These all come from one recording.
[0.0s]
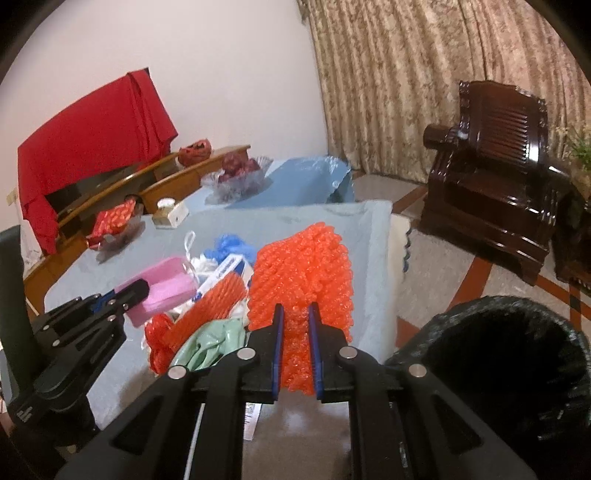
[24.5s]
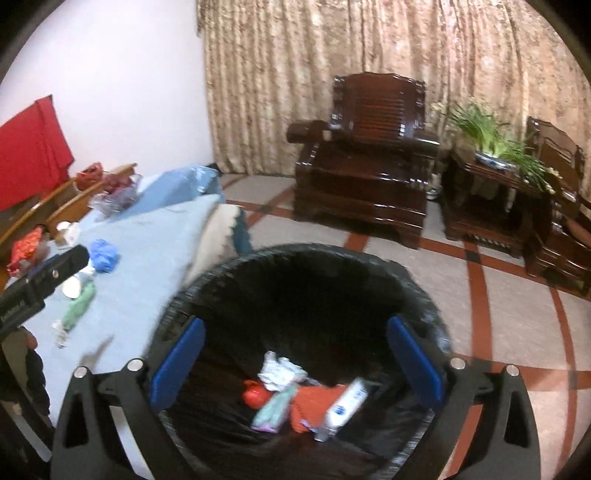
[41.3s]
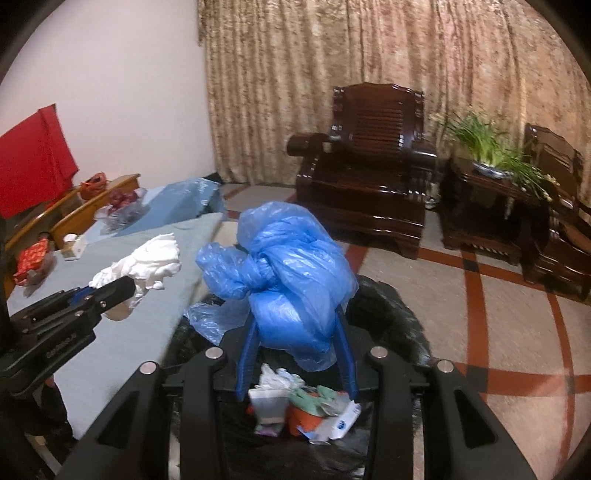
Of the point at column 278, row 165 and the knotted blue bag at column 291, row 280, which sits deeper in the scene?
point at column 278, row 165
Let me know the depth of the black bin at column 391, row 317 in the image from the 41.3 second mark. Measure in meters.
0.281
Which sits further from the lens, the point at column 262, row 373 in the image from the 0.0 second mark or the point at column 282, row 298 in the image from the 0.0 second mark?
point at column 282, row 298 in the image from the 0.0 second mark
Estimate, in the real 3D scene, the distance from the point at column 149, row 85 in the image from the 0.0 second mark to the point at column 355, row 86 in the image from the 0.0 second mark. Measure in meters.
1.839
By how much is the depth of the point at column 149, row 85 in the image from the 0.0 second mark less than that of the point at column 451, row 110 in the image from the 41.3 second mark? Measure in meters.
0.200
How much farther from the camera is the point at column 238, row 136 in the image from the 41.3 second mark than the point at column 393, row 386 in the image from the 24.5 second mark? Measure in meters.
1.976
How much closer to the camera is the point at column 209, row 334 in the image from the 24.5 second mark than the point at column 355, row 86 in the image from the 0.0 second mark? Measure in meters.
1.464
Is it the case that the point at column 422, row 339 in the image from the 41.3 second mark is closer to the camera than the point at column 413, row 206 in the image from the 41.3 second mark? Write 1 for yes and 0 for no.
1
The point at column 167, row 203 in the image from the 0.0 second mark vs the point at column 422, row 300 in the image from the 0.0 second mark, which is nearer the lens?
point at column 167, row 203 in the image from the 0.0 second mark
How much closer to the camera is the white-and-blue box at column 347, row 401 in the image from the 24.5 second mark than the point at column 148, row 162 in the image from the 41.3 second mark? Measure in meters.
1.424
